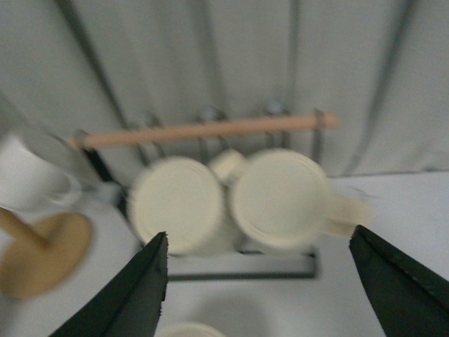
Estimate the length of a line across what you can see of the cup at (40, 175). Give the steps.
Actual span: about 7.3 cm
Edges: (40, 137), (40, 204)
Span in pixels = 204 - 137 = 67 px
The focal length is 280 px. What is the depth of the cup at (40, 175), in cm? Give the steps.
Depth = focal length * actual span / span in pixels = 280 * 7.3 / 67 = 30.5 cm
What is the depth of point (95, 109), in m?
0.31
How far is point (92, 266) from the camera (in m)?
0.37
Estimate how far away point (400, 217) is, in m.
0.34
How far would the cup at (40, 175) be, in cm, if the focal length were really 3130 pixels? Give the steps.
Depth = focal length * actual span / span in pixels = 3130 * 7.3 / 67 = 341.0 cm
